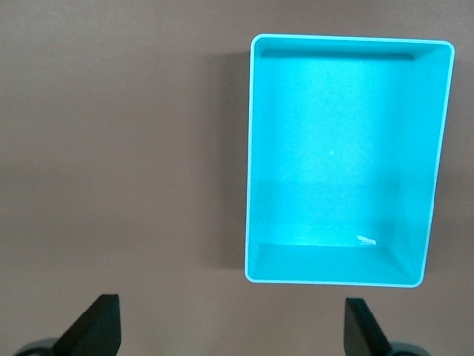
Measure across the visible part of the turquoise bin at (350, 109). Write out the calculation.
Physical size ≈ 26.6 cm
Edge pixels: (249, 157), (439, 164)
Size in pixels = √((439 − 249)² + (164 − 157)²) = 190 px
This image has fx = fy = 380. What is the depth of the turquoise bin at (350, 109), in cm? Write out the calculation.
Distance = focal length × physical size ÷ size in pixels = 380 × 26.6 ÷ 190 = 53.2 cm
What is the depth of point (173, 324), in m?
0.653
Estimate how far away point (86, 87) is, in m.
0.571
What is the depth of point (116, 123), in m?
0.582
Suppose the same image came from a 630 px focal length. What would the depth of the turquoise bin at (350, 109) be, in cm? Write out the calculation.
Distance = focal length × physical size ÷ size in pixels = 630 × 26.6 ÷ 190 = 88.2 cm
